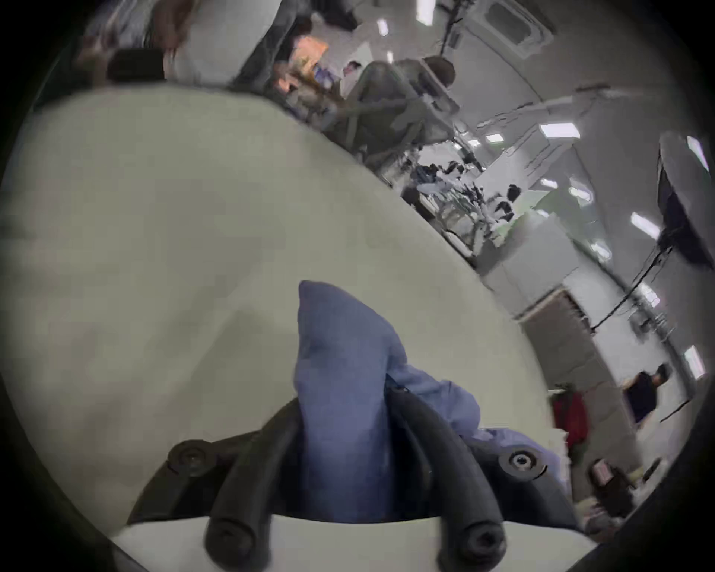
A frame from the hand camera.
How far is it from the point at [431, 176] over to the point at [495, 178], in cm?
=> about 263.2 cm
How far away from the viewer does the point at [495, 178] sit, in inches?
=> about 171.8 in
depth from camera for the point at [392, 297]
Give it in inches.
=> about 11.3 in
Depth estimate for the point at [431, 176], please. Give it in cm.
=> about 337.0 cm
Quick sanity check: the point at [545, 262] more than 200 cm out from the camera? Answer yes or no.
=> yes
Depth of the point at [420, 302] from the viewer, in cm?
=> about 33.8 cm
